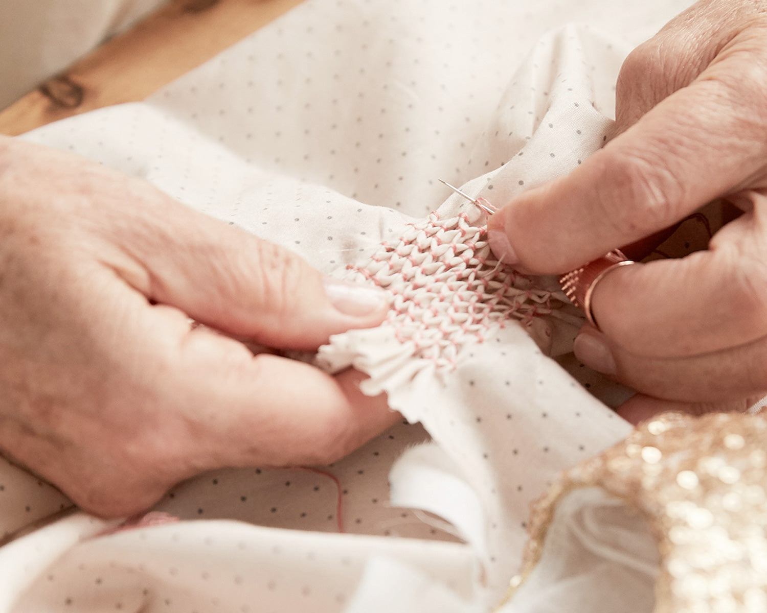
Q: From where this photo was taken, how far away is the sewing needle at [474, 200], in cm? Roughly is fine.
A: 23 centimeters
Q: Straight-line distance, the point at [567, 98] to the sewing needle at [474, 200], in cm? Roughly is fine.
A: 4 centimeters
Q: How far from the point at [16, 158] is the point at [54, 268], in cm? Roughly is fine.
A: 3 centimeters
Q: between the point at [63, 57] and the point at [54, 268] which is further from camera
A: The point at [63, 57]
